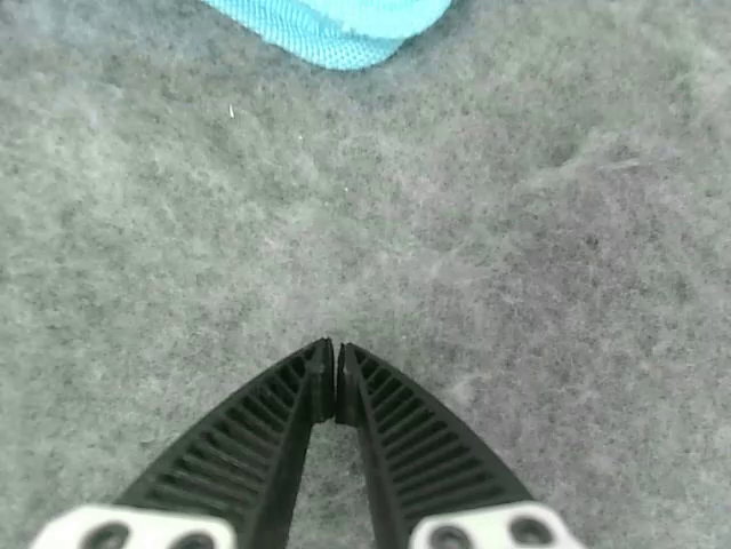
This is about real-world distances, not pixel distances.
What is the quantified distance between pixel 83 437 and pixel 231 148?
81 millimetres

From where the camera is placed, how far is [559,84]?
0.493ft

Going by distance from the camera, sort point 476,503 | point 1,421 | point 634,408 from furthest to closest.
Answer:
1. point 634,408
2. point 1,421
3. point 476,503

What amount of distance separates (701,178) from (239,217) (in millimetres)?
135

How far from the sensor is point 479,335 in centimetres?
14.1

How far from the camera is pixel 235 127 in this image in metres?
0.136

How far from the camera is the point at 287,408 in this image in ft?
0.341

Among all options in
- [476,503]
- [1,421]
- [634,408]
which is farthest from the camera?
[634,408]

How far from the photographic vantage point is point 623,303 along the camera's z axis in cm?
14.8

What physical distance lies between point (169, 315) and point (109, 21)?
7.8 cm

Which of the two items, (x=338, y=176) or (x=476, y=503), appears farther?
(x=338, y=176)

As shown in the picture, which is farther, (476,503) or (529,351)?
(529,351)

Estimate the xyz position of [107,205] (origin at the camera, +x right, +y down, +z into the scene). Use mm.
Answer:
(-68, -18, 130)

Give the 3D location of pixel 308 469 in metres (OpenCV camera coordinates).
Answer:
(-0.017, 0.049, 0.132)

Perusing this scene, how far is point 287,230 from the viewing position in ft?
0.446

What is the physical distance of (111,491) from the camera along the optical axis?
12.6 centimetres

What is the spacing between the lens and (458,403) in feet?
0.457

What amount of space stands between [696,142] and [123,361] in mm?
172

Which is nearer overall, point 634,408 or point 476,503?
point 476,503

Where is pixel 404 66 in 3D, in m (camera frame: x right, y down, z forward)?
(0.008, -0.058, 0.144)

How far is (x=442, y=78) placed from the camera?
14.5cm

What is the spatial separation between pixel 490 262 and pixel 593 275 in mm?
31

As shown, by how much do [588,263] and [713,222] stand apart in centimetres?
4.2
